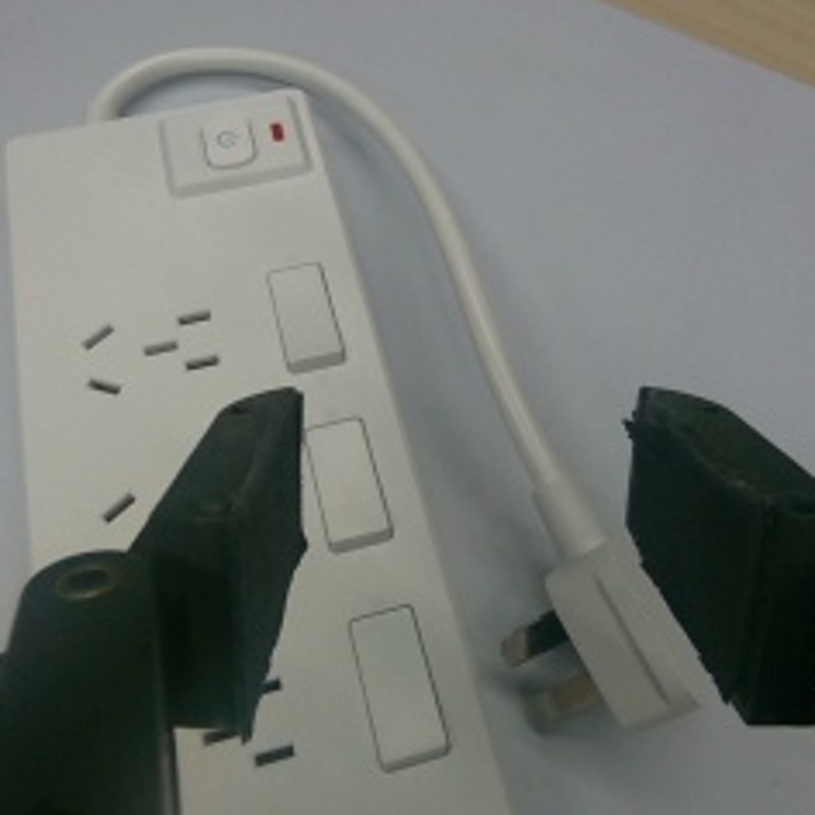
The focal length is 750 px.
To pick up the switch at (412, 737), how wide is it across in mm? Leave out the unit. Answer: 13
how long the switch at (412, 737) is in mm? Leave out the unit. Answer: 28
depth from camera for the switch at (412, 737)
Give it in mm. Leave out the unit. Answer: 144
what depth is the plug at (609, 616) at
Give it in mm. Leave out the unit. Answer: 147
